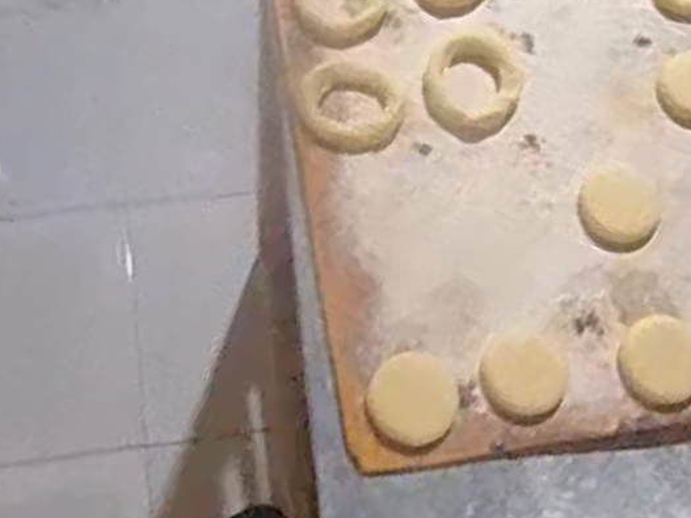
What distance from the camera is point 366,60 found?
0.536m

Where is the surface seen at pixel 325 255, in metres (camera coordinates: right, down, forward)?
(-0.011, -0.002, 0.498)

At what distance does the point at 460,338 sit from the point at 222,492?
977mm

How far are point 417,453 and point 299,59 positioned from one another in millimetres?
250

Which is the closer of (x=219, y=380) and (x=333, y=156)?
(x=333, y=156)

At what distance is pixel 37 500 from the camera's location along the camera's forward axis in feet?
4.630

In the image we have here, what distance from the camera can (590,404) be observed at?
0.478m

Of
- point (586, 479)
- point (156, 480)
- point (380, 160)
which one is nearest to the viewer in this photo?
point (586, 479)

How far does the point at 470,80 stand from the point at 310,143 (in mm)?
106

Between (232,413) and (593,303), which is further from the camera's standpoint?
(232,413)

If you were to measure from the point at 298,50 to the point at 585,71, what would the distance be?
17.8cm

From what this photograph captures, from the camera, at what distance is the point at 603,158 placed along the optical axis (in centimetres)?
52.9

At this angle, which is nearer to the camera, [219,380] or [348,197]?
[348,197]

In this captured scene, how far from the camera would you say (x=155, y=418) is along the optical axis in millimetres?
1454

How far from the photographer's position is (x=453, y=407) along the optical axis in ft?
1.548

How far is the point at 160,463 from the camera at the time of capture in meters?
1.388

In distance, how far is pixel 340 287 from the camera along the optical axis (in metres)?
0.492

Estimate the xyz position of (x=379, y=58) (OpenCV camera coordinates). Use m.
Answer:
(0.021, -0.123, 0.539)

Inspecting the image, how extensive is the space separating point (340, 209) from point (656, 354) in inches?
7.63

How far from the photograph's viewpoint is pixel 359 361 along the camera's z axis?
1.563ft

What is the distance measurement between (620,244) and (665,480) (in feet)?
0.437

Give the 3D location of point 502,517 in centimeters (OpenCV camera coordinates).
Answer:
(8.2, 13.5, 46.1)

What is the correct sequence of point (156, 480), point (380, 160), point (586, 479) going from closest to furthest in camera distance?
point (586, 479), point (380, 160), point (156, 480)
